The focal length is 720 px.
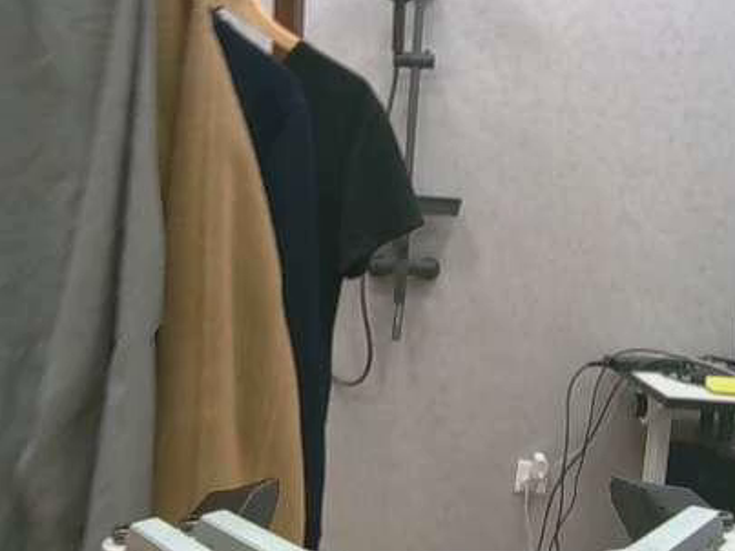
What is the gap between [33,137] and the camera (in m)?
0.489

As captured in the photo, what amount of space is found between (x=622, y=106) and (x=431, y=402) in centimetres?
94.7

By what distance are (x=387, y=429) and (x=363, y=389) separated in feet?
0.431

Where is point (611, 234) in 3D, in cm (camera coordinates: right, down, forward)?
(66.1, -11.0, 191.8)

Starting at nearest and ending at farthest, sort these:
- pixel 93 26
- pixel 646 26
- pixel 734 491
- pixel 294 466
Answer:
pixel 93 26, pixel 294 466, pixel 734 491, pixel 646 26

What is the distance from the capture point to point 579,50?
1907mm

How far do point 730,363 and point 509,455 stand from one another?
628 millimetres

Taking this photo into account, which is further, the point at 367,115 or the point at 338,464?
the point at 338,464

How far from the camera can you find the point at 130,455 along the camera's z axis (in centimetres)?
46.0

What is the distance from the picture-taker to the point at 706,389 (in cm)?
147.4

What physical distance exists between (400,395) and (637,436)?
2.157 feet

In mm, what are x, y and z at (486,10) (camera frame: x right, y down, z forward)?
(314, -696, 1924)

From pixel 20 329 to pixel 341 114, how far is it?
0.468 m

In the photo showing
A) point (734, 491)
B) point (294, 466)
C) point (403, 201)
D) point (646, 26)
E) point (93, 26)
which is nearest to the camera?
point (93, 26)

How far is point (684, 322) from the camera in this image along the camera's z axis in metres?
1.910

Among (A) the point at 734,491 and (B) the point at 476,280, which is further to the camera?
(B) the point at 476,280

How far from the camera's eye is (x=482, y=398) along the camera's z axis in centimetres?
196.3

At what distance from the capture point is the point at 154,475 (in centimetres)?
50.1

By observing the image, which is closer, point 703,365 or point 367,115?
point 367,115

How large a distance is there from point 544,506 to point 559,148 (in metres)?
0.988

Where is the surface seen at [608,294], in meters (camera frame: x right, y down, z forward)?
(0.656, 0.052, 1.925)

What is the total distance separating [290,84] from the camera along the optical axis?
79.0cm

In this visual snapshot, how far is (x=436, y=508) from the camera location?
1986mm
